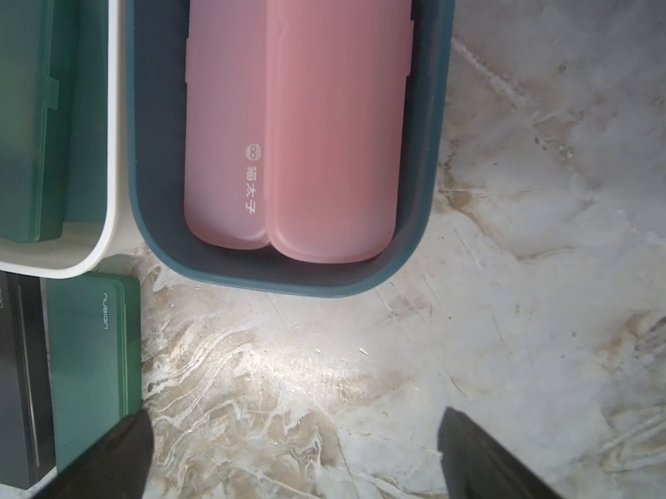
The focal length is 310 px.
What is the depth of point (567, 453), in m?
0.207
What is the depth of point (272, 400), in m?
0.251
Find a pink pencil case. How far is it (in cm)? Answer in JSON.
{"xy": [333, 41], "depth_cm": 15.9}
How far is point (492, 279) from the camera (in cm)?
20.6
